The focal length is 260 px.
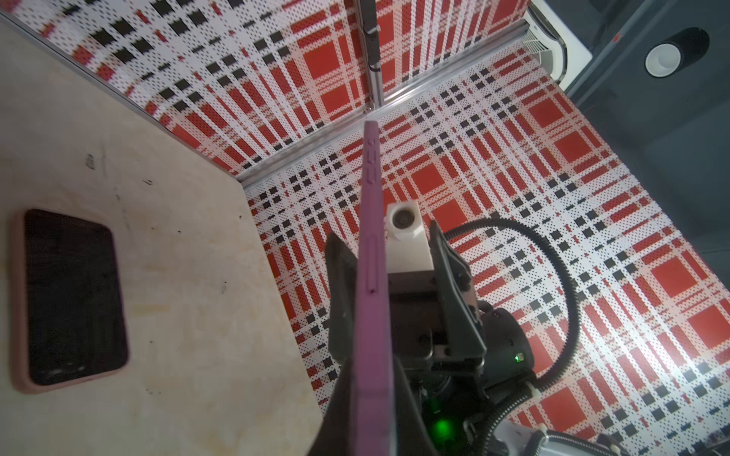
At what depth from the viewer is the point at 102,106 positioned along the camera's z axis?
371 mm

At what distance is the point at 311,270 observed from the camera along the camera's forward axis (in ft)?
2.30

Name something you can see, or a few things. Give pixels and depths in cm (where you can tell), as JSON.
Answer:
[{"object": "purple phone case", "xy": [371, 253]}, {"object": "pink-cased phone", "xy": [67, 300], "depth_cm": 22.1}]

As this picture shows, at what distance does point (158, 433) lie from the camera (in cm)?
25.0

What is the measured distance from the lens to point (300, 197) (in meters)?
0.75

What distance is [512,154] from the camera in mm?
700

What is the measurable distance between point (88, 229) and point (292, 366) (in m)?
0.40

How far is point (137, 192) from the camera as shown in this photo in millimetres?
359

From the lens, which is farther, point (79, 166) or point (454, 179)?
point (454, 179)

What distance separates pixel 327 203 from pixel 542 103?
66.0 cm

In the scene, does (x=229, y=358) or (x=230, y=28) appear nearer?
(x=229, y=358)

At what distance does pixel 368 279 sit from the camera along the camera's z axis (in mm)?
80

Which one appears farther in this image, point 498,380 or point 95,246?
point 95,246

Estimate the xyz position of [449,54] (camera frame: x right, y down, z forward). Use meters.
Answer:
(0.226, -0.462, 0.741)

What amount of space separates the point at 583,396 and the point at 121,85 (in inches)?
42.59

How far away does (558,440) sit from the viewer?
27.5cm

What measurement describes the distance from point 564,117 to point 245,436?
954mm

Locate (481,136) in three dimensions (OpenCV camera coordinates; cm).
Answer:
(31.1, -23.3, 72.2)
